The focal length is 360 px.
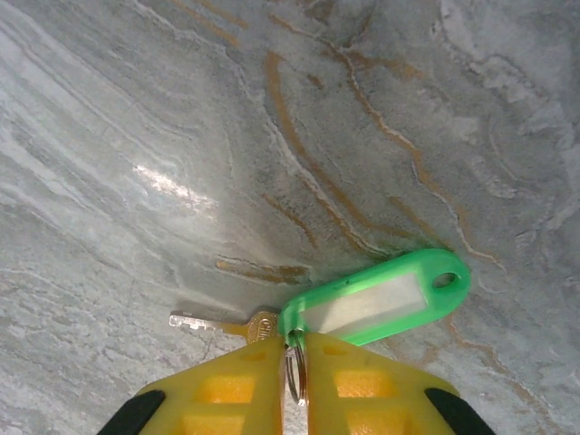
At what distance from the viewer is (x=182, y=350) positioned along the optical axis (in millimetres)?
103

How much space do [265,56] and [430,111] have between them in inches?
1.37

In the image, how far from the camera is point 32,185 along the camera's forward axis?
84 millimetres

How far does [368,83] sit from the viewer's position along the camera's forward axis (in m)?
0.07

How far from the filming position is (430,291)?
0.280 ft

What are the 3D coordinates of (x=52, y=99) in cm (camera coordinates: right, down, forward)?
(-5.1, -2.5, 7.5)

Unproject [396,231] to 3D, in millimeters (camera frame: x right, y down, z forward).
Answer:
(25, 3, 83)

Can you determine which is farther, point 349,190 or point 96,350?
point 96,350

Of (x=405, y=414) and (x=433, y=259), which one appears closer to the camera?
(x=405, y=414)

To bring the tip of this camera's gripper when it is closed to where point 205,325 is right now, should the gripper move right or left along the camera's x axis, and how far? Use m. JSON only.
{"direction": "left", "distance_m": 0.025}

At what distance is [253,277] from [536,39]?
78mm

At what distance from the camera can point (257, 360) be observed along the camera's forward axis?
7.6 cm

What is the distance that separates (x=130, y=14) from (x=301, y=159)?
0.143ft

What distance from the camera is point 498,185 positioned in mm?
76

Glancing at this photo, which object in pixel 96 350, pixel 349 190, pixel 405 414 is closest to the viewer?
pixel 405 414

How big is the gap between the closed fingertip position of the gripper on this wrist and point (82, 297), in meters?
0.06

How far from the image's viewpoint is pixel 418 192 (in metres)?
0.08

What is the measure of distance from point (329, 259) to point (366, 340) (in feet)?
0.09

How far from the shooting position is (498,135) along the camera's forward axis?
0.07 m

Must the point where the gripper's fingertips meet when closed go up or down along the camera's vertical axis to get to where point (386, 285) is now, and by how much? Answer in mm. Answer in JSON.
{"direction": "up", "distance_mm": 19}

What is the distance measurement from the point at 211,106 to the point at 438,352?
0.09 m

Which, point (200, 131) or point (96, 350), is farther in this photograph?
point (96, 350)

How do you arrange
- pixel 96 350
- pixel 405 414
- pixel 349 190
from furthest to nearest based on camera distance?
pixel 96 350
pixel 349 190
pixel 405 414

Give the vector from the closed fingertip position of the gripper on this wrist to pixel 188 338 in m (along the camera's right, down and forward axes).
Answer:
(-0.031, -0.001, 0.008)

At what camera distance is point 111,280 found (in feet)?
0.31

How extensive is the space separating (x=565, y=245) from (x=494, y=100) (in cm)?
4.0

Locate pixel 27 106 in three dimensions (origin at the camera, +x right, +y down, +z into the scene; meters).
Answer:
(-0.057, -0.024, 0.076)
